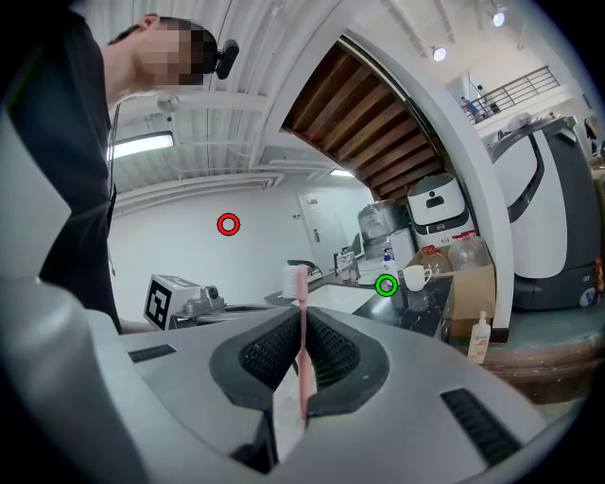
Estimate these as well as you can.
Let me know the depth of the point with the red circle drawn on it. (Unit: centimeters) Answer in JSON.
{"answer_cm": 249}

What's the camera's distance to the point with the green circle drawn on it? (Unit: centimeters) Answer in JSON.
{"answer_cm": 60}

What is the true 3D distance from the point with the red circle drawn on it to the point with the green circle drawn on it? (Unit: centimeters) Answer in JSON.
{"answer_cm": 266}

